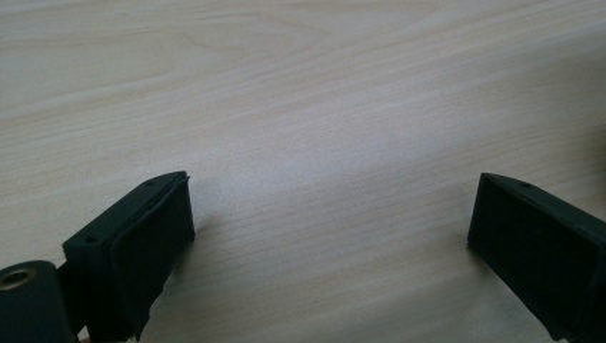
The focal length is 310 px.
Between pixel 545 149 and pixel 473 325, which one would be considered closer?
pixel 473 325

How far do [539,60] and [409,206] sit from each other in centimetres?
9.3

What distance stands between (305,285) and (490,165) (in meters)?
0.078

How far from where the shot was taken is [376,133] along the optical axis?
0.384 ft

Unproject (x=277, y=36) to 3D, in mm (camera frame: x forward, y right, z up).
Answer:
(140, -11, 61)

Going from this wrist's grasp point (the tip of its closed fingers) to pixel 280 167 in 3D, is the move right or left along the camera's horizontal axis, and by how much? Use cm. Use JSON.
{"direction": "left", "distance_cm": 1.8}

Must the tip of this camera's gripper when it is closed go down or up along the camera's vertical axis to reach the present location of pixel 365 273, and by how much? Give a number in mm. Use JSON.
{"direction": "down", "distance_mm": 24}

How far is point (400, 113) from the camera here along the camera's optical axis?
4.76 inches

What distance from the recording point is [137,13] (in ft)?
0.484

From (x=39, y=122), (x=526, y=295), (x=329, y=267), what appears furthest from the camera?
(x=39, y=122)

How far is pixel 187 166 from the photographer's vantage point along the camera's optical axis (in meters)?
0.111

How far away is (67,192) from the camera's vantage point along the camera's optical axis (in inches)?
4.24

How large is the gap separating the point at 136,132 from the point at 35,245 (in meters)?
0.049

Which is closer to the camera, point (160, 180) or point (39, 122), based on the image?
point (160, 180)

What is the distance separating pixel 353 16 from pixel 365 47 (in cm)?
2.1

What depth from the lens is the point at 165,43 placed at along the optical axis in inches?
5.45

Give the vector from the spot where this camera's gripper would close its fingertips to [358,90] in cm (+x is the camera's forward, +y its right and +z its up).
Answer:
(1.2, 1.3, 4.0)

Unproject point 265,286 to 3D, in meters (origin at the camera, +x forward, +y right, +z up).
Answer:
(0.094, -0.012, -0.035)

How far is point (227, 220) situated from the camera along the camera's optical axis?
103mm

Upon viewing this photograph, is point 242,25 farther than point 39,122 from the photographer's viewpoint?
Yes

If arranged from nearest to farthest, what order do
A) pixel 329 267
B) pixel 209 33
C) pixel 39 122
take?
pixel 329 267, pixel 39 122, pixel 209 33

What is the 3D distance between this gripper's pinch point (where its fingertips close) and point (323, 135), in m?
0.022

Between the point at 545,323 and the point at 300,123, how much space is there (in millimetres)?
91

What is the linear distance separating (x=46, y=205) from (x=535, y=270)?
5.71 inches

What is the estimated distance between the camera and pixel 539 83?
0.127 meters

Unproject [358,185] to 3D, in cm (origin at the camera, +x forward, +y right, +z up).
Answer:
(10.8, 1.9, -0.5)

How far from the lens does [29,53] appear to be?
0.136 metres
